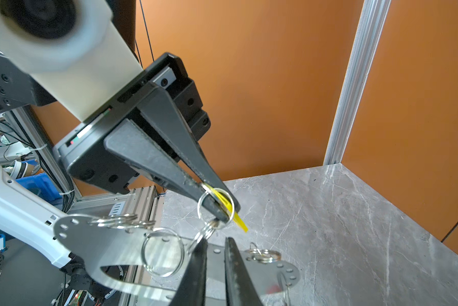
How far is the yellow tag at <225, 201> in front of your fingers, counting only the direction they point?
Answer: 0.2 inches
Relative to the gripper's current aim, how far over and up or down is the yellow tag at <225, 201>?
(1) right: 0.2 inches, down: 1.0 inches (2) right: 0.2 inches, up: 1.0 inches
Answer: 2
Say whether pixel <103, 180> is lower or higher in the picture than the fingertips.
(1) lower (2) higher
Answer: 2
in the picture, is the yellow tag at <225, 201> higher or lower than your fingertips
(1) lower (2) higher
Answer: 2
